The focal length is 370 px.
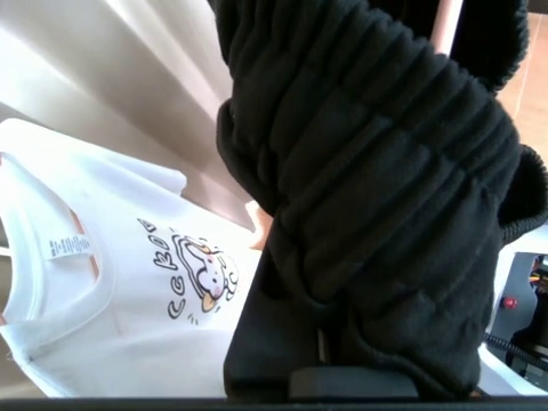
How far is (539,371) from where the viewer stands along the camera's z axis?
0.903 metres

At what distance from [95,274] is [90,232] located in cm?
4.8

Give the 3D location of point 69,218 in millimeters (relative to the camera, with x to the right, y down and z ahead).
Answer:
(-223, 14, 416)

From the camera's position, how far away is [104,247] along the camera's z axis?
0.440m

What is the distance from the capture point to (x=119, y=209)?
491 millimetres

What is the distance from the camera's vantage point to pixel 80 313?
14.62 inches

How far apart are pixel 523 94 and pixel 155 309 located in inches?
56.17

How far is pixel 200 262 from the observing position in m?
0.621

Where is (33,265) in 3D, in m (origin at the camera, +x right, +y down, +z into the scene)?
(-0.225, 0.056, 0.360)

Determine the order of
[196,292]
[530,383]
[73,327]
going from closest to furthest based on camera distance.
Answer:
[73,327] → [196,292] → [530,383]

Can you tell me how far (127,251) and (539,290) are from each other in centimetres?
103.2

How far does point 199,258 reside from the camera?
624mm

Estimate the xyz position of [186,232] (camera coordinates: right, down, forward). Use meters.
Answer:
(-0.143, 0.044, 0.620)

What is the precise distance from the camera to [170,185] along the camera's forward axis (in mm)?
588

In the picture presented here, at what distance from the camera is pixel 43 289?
35.8cm

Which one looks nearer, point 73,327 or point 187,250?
point 73,327

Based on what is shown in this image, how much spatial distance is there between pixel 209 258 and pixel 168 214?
0.121m

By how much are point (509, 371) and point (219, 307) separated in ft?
2.663

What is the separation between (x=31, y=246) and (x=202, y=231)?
325 mm

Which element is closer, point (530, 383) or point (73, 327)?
point (73, 327)

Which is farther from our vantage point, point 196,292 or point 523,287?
point 523,287

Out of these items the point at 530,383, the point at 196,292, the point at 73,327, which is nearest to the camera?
the point at 73,327

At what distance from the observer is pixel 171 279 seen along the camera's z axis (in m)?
0.524
